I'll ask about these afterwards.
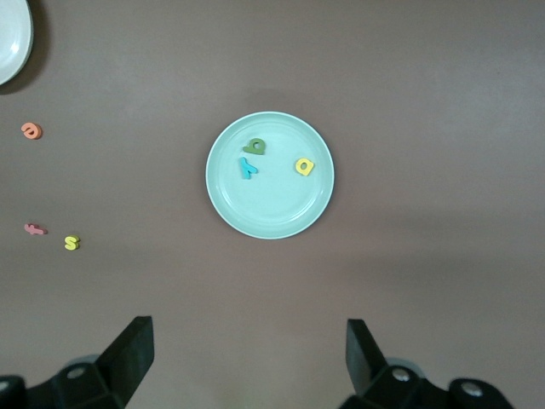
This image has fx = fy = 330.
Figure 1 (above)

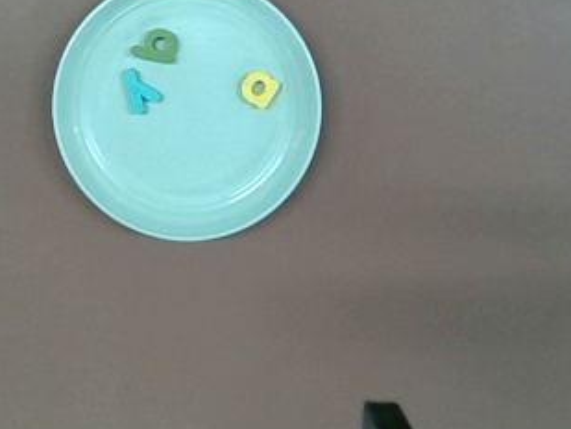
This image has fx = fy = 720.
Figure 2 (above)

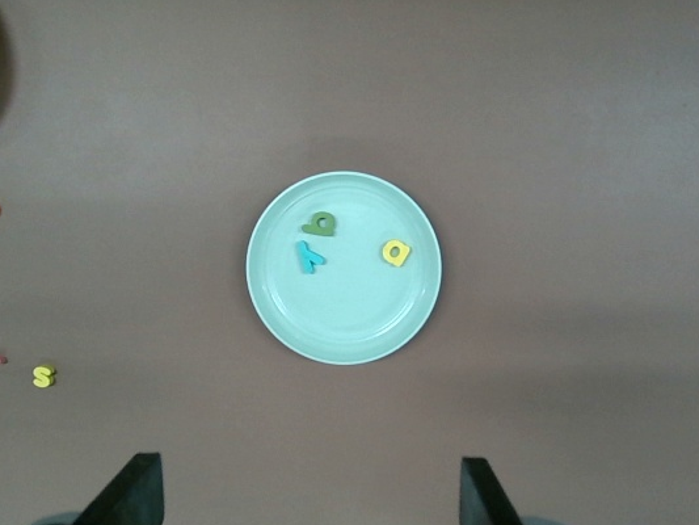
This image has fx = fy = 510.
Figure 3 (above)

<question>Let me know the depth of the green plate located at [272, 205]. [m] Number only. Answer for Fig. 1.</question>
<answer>0.541</answer>
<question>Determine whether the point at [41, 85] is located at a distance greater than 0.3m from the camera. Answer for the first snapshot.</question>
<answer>yes</answer>
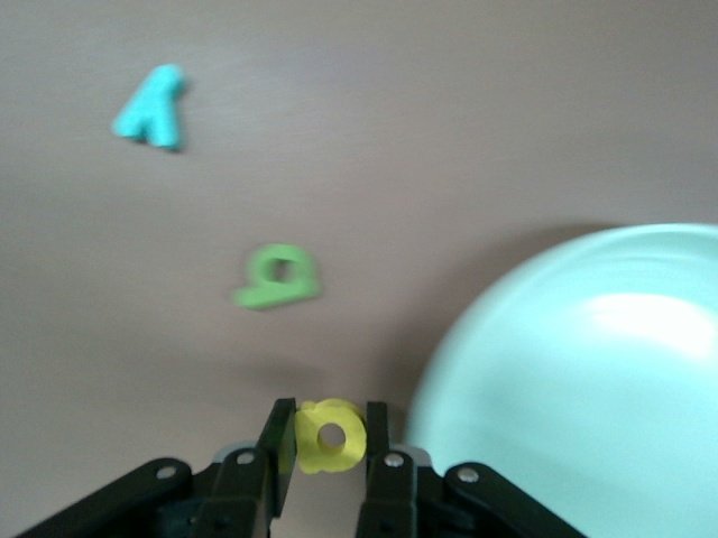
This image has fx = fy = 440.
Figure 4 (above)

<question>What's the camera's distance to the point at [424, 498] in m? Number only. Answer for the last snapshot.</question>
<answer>0.108</answer>
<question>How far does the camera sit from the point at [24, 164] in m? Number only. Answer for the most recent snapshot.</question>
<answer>0.188</answer>
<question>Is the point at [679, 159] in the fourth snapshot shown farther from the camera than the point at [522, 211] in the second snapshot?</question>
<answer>no</answer>
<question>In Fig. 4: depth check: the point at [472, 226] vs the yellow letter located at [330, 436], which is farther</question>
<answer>point at [472, 226]</answer>
